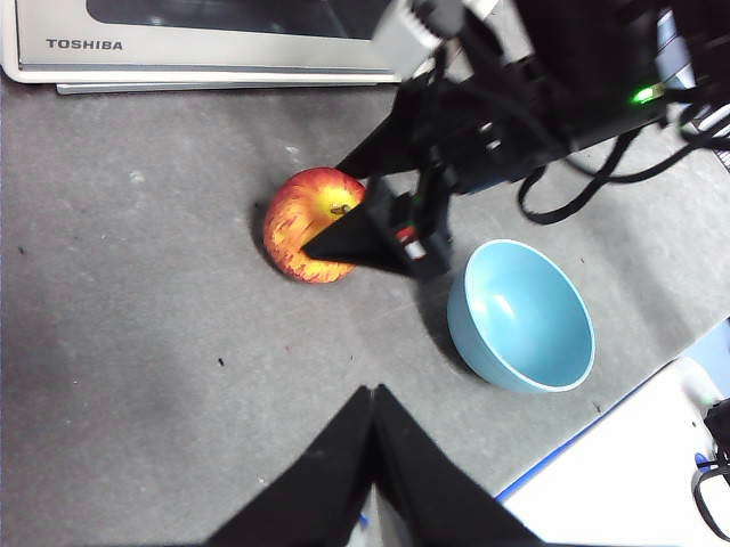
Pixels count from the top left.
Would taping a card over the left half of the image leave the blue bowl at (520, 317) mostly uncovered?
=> Yes.
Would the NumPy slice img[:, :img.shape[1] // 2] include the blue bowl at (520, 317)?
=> No.
